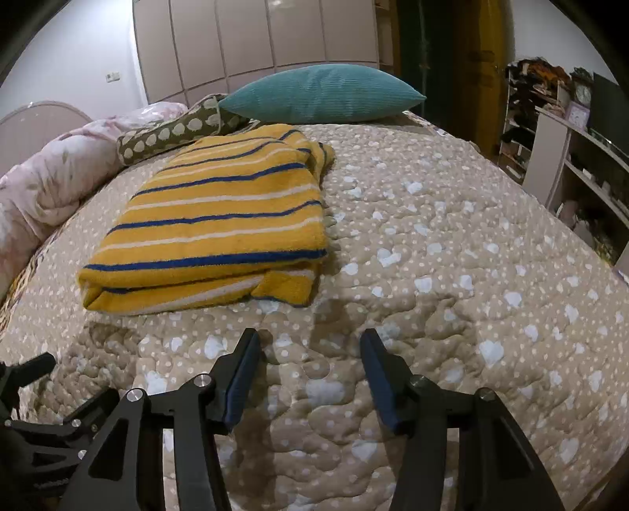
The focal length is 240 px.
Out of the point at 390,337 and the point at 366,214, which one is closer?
the point at 390,337

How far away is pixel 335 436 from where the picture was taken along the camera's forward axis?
8.8 cm

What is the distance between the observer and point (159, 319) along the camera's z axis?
0.140 metres

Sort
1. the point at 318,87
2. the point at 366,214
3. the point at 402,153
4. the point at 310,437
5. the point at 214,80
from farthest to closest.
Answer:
the point at 214,80
the point at 318,87
the point at 402,153
the point at 366,214
the point at 310,437

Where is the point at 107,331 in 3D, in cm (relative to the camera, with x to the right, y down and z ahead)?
(-16.1, 4.9, 13.6)

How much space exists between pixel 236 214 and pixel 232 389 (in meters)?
0.114

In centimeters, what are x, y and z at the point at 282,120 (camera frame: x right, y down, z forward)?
(-5.9, -32.4, 44.8)

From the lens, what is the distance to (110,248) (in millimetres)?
141

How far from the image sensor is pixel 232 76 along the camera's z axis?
149.9 cm

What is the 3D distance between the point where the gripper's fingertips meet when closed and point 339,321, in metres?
0.017

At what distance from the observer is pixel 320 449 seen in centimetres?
8.4

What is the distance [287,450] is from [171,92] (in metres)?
2.603

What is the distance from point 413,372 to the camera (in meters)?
0.104

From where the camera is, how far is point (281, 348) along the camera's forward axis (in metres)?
0.122

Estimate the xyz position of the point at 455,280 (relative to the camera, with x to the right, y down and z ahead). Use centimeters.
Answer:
(9.5, 0.7, 13.7)

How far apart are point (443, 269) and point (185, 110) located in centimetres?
147.1

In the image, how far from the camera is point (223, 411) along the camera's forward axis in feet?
0.211

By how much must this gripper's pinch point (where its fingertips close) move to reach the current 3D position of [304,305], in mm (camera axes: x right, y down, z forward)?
(-4, -16, 11)

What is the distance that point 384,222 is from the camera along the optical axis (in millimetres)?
187

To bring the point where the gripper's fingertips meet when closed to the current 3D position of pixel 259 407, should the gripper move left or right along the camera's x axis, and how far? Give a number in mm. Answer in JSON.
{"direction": "left", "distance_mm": 26}

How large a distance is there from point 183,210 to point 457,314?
197 mm

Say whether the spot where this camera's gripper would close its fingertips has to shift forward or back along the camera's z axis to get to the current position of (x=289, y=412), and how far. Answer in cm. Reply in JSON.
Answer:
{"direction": "back", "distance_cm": 3.1}

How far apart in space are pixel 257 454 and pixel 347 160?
0.320 metres

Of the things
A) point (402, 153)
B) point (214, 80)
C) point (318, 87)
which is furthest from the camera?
point (214, 80)

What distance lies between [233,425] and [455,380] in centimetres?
10.3

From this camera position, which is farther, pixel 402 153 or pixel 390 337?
pixel 402 153

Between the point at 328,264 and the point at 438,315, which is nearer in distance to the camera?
the point at 438,315
